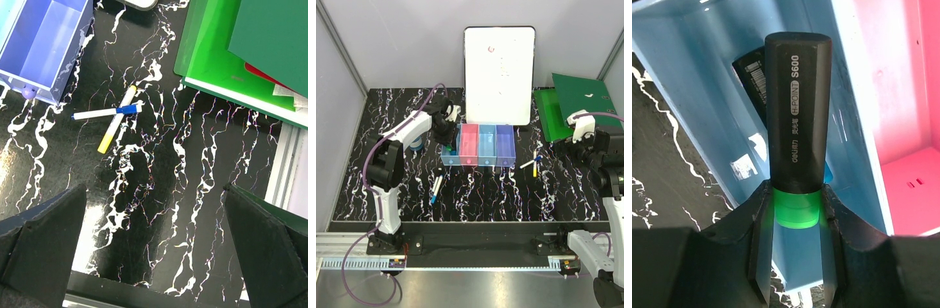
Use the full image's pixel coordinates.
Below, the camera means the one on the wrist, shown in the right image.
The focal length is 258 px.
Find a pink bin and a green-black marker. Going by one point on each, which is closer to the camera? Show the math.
Pink bin: pixel (933, 90), depth ~ 18.6 cm
Green-black marker: pixel (797, 116), depth ~ 10.5 cm
Depths: 10.5 < 18.6
Closer to the camera: green-black marker
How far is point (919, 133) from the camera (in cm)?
21.0
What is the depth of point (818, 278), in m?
0.160
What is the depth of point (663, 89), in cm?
9.7
